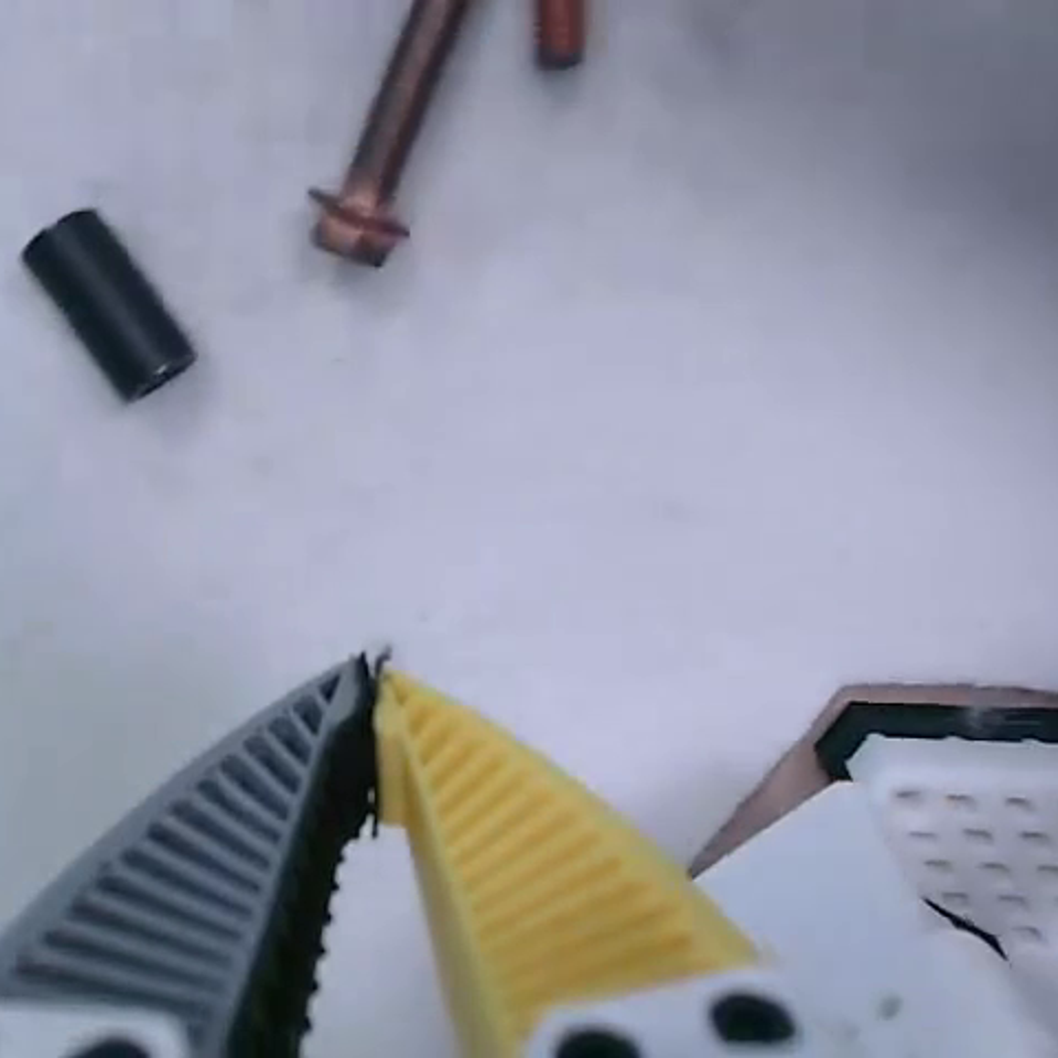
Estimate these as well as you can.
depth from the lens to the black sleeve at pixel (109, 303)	194 millimetres
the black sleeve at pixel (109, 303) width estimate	18 millimetres
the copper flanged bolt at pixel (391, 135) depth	182 millimetres
